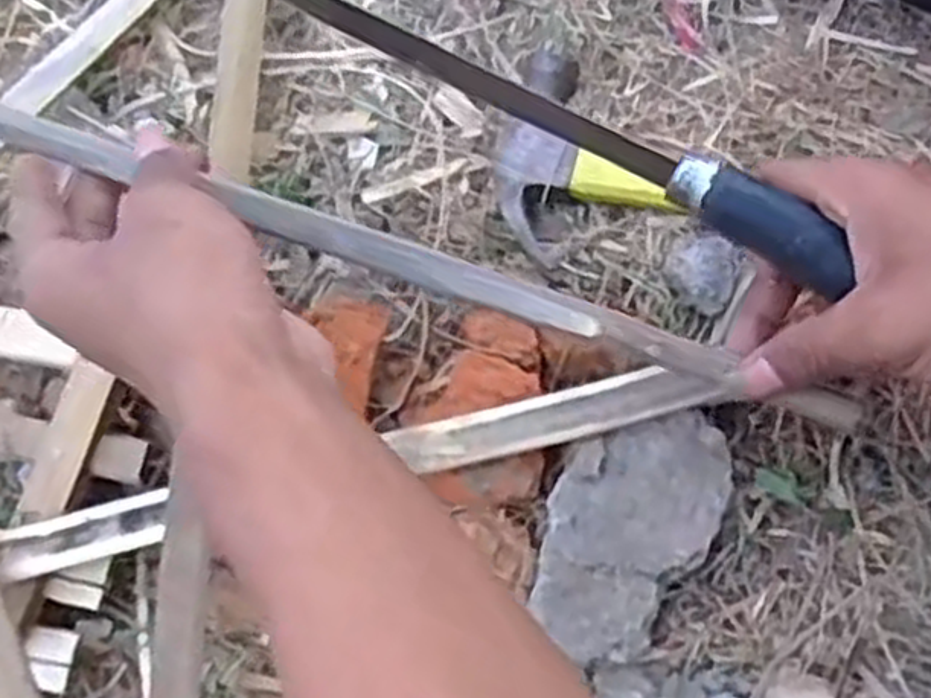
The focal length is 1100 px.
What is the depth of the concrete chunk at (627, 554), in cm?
41.1
